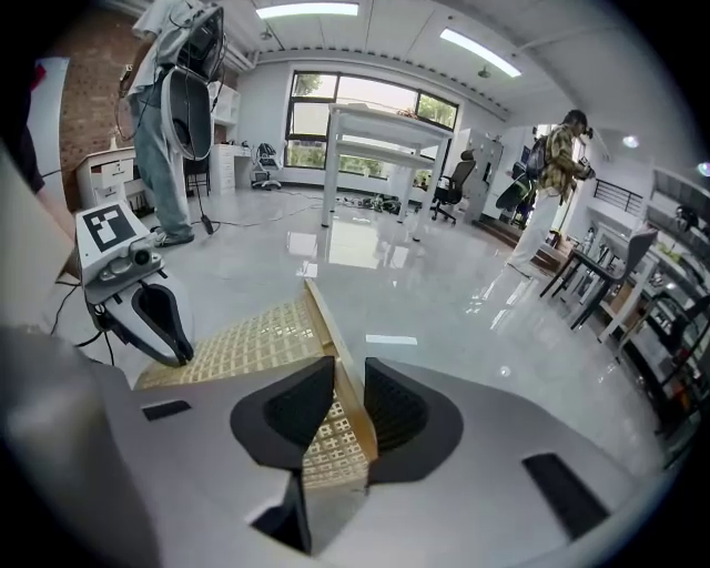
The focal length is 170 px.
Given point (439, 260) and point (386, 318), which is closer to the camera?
point (386, 318)

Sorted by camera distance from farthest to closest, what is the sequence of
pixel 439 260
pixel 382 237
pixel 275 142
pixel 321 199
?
pixel 275 142, pixel 321 199, pixel 382 237, pixel 439 260

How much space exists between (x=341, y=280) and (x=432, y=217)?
7.391 feet

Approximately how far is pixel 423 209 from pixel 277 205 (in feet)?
4.48

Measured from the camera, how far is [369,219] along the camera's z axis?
5.156 feet

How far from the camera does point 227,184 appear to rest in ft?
6.95

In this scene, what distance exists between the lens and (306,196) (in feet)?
7.26

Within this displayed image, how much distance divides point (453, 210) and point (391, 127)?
269.7 cm

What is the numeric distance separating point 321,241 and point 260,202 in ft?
4.14

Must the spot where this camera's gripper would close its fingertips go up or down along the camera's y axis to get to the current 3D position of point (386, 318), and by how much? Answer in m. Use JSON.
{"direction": "down", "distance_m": 0.075}

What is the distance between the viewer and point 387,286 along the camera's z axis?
2.153 feet

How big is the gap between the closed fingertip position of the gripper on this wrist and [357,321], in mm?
387

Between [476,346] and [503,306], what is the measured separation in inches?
16.46

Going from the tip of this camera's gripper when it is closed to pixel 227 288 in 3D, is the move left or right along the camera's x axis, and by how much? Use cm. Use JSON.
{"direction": "left", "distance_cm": 41.3}

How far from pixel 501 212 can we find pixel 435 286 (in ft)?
14.70

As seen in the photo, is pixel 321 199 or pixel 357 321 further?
pixel 321 199

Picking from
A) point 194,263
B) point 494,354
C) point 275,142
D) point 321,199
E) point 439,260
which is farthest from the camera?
point 275,142

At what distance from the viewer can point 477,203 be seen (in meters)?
2.97

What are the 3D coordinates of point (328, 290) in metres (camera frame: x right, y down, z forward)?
(-0.076, 0.043, 0.583)

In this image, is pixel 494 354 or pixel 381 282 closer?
pixel 494 354

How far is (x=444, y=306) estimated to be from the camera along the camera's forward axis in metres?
0.60

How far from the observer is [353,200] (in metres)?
2.25

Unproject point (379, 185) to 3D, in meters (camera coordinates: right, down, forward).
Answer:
(0.641, -2.019, 3.387)

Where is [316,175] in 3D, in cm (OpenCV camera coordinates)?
(-71.3, -214.7, 318.4)

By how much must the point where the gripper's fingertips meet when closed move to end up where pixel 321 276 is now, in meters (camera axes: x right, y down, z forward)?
(-0.107, -0.057, 0.537)

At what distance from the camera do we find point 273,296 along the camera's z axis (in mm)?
513

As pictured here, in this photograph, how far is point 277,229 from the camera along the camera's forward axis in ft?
3.33
